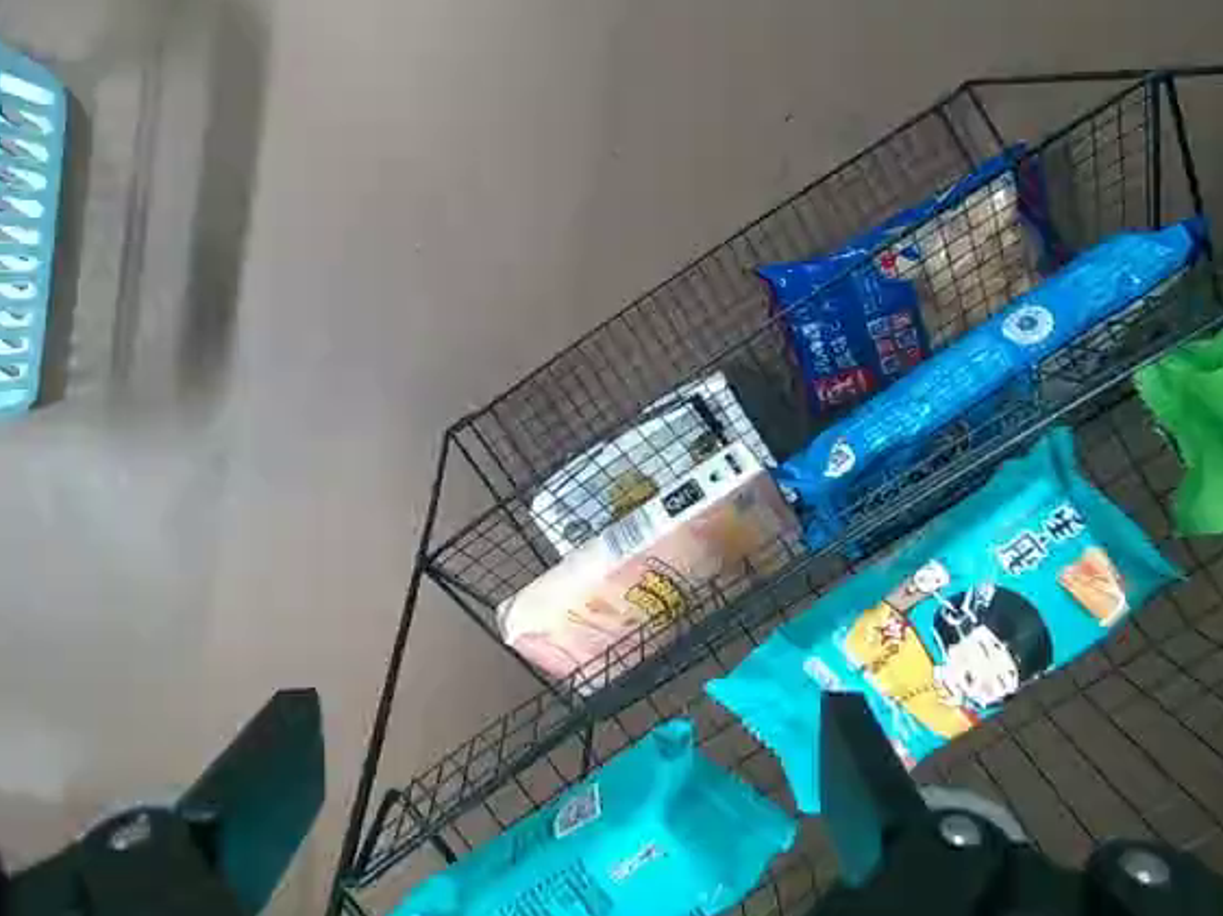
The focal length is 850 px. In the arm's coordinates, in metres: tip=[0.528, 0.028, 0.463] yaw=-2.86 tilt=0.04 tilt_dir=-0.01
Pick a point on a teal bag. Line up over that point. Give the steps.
Teal bag: pixel (1023, 575)
Going straight down, the gripper lands at: (636, 424)
Error right in the picture ≈ 0.112 m
Error up in the picture ≈ 0.001 m
Picture right, in the arm's axes = (cos(yaw), sin(yaw)) = (cos(-2.86), sin(-2.86)) = (-0.961, -0.278)
Picture up, in the arm's axes = (-sin(yaw), cos(yaw)) = (0.278, -0.961)
Move = error right × picture right + error up × picture up = 0.112 × (-0.961, -0.278) + 0.001 × (0.278, -0.961) = (-0.107, -0.032) m
Goal = tip + move = (0.528, 0.028) + (-0.107, -0.032) = (0.421, -0.004) m
Distance to move = √((-0.107)² + (-0.032)²) = 0.112 m
Lined up before the move (within 0.02 m)? 0.112 ≥ 0.02, so no
